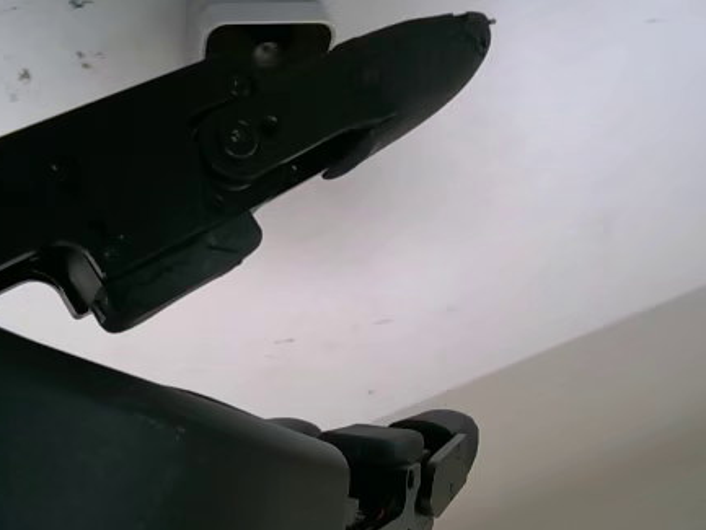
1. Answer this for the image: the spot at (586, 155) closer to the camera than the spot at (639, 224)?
yes
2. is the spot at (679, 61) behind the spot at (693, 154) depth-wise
no
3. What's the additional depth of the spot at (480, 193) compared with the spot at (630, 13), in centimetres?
7.8 centimetres
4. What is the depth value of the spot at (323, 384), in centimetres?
51.8 centimetres
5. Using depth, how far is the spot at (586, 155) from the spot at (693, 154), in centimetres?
8.8 centimetres
